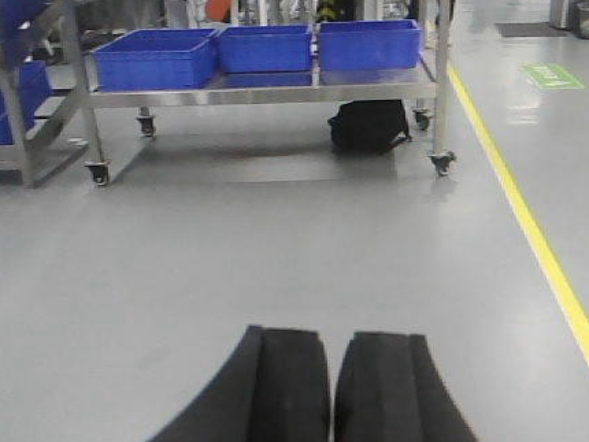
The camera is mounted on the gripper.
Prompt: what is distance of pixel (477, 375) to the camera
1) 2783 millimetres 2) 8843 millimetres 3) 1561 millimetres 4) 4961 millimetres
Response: 3

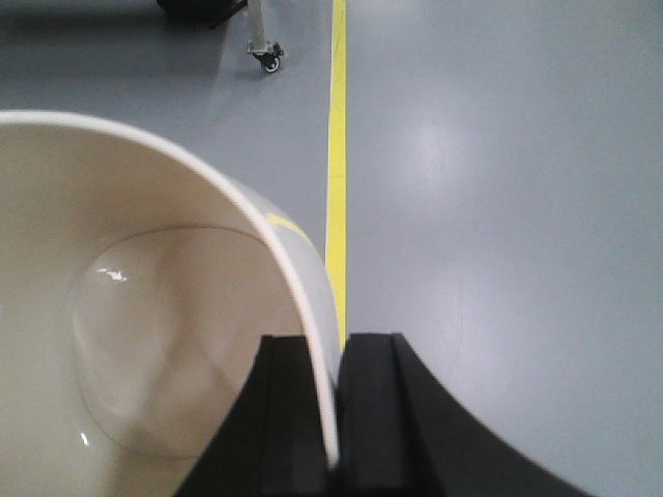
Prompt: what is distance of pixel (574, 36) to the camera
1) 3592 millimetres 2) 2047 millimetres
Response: 2

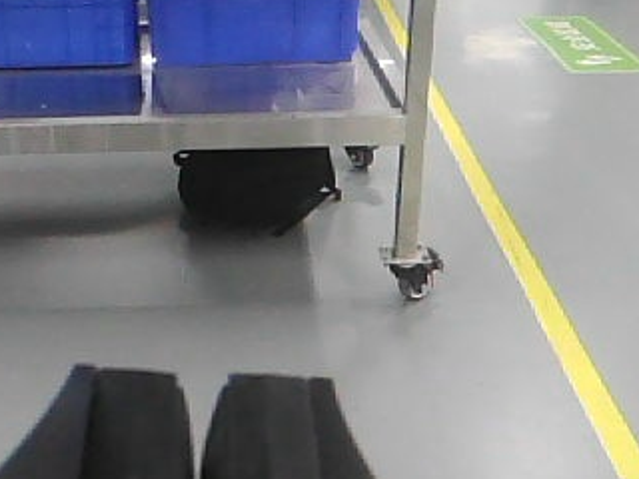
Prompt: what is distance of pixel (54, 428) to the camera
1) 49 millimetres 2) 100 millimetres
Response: 2

